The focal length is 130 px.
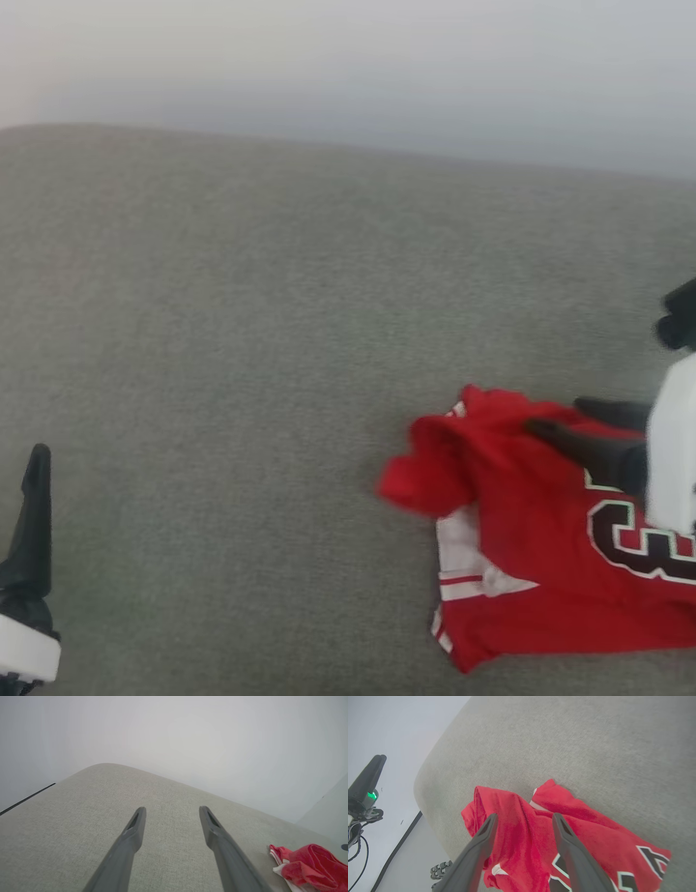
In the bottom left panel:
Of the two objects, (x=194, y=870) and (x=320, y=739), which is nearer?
(x=194, y=870)

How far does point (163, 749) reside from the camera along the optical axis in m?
0.60

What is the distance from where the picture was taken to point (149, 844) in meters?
0.23

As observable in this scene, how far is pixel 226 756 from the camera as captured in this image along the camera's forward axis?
1.961 feet

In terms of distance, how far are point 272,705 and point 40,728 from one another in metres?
1.01

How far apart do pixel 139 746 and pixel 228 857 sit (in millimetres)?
617

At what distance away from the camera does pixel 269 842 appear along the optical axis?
32.4 centimetres

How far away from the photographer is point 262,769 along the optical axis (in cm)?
61.1

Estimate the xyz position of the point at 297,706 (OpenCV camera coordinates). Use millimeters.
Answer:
(468, -312, 472)

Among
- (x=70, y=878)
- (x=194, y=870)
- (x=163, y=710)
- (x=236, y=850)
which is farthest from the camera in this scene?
(x=163, y=710)

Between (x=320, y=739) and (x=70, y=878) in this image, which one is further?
(x=320, y=739)

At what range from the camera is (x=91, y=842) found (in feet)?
0.67

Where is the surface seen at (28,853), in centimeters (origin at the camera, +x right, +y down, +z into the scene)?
(-19.7, 8.7, 16.9)

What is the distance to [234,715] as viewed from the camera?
20.07 inches

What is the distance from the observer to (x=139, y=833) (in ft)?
0.28

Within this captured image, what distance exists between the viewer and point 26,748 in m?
0.63

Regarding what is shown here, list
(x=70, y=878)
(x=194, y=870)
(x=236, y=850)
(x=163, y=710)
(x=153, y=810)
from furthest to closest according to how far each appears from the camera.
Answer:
1. (x=163, y=710)
2. (x=153, y=810)
3. (x=194, y=870)
4. (x=70, y=878)
5. (x=236, y=850)

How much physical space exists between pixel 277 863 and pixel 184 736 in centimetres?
51.5

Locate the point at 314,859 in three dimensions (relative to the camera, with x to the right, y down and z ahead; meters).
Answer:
(0.220, 0.109, 0.194)

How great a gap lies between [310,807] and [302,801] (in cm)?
7.4

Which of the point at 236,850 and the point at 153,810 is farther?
the point at 153,810

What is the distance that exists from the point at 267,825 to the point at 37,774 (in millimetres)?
1096

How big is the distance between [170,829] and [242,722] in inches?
20.12
